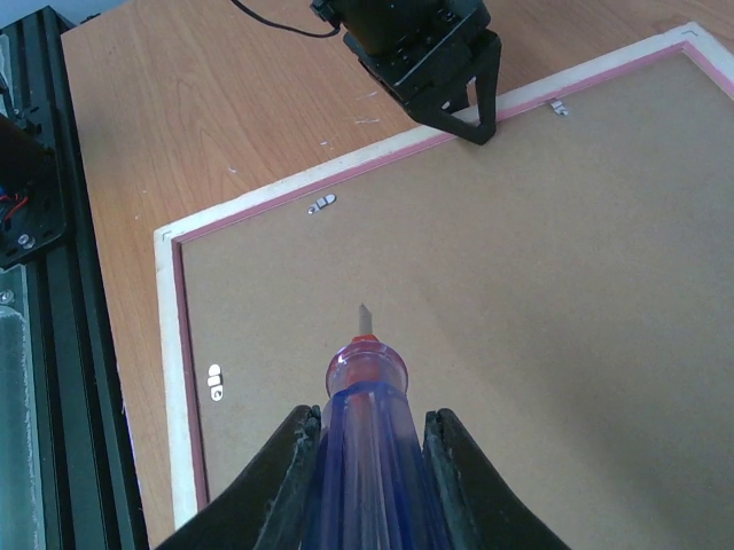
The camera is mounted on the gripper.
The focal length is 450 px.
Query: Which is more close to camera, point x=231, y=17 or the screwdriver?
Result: screwdriver
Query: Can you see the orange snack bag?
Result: Nope
